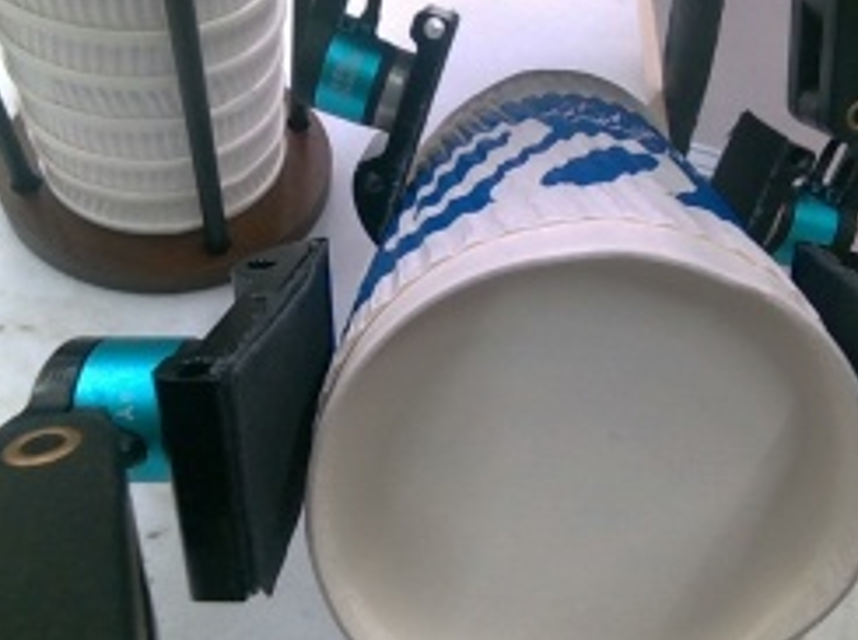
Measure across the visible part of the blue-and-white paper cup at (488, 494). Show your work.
Real span ≈ 5.9 cm
Edge pixels: (339, 622), (765, 258)
Span in pixels = √((765 − 339)² + (622 − 258)²) = 560 px
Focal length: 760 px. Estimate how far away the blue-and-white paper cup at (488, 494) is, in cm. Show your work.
Distance from the camera = focal length × real span / span in pixels = 760 × 5.9 / 560 = 8.0 cm
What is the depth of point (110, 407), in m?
0.079
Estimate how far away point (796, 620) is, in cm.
8.1
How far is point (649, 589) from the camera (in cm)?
8.3
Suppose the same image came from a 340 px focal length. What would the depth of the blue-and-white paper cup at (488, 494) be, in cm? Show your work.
Distance from the camera = focal length × real span / span in pixels = 340 × 5.9 / 560 = 3.6 cm
